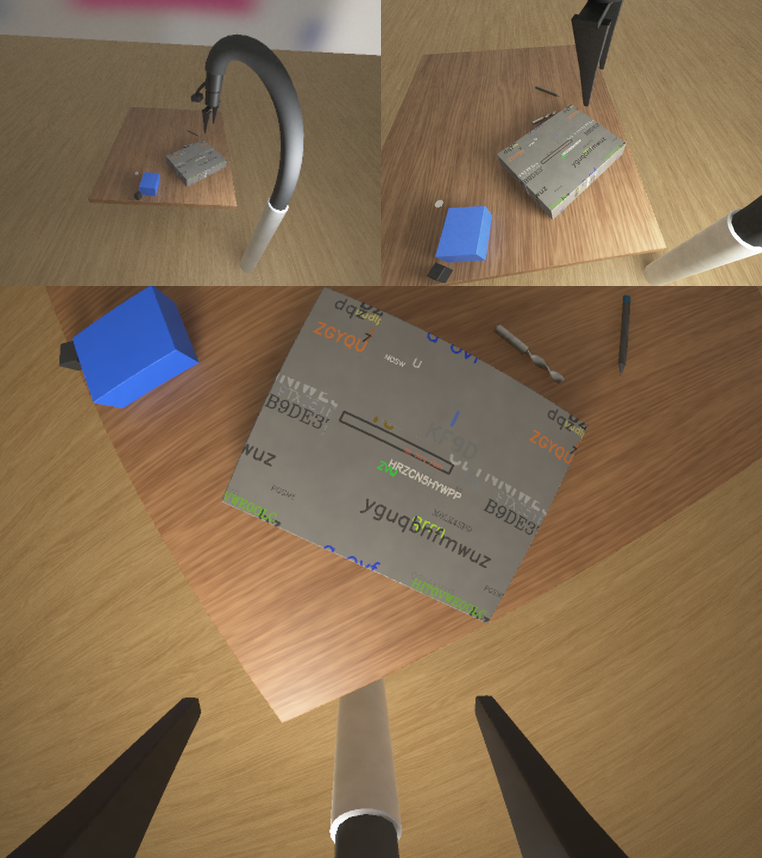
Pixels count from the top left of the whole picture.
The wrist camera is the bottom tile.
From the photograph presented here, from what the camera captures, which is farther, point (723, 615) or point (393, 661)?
point (723, 615)

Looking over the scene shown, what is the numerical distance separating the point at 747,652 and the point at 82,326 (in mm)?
2002

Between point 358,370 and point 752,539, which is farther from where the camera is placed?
point 752,539

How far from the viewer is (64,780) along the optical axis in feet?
4.061

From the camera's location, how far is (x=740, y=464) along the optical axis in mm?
412

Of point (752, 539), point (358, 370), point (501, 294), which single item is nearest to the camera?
point (358, 370)

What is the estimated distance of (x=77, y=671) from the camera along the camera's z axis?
3.706 ft

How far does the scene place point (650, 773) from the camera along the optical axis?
1349mm

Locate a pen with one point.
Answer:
(624, 334)

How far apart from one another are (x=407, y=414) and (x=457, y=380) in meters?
0.051

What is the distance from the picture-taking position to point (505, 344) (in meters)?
0.373

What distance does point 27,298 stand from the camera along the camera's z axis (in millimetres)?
835

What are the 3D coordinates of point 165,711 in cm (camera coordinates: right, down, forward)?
(-64.2, 41.7, 117.2)

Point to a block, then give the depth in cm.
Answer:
(69, 356), 31.5 cm

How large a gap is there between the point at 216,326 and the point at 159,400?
0.090 meters

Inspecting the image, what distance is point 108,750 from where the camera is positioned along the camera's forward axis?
3.953 feet

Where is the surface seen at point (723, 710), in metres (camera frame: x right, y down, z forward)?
(1.337, 0.533, 1.307)

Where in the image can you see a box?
(405, 455)

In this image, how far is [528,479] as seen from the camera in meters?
0.356

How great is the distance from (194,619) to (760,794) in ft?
8.916
